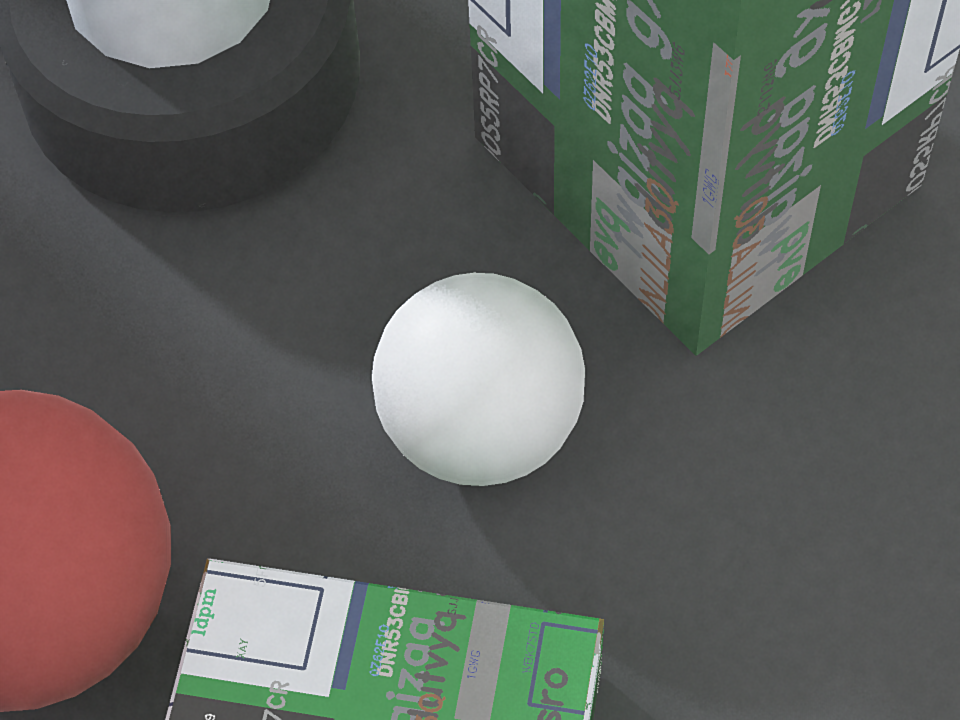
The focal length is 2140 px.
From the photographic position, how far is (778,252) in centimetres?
44.5

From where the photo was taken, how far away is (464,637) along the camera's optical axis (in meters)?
0.396

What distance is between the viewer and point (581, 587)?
0.431 metres

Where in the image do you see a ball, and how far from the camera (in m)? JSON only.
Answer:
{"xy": [478, 379], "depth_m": 0.409}

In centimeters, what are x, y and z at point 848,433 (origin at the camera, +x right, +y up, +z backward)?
(7.7, -1.5, -44.7)

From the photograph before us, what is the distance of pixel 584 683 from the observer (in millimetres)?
391

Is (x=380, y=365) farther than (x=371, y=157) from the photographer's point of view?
No

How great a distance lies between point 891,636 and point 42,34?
218mm

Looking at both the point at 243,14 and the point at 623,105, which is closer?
the point at 623,105

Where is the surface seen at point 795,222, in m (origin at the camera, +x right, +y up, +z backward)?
(0.065, 0.028, -0.439)

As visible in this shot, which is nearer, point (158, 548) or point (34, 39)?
point (158, 548)

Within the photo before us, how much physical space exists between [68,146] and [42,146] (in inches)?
0.68

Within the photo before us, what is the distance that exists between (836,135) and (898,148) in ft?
0.110

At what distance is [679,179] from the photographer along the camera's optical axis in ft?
1.348

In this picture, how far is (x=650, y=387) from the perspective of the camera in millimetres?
453

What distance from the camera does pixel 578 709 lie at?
388 millimetres

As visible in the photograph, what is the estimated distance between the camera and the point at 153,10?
438 mm
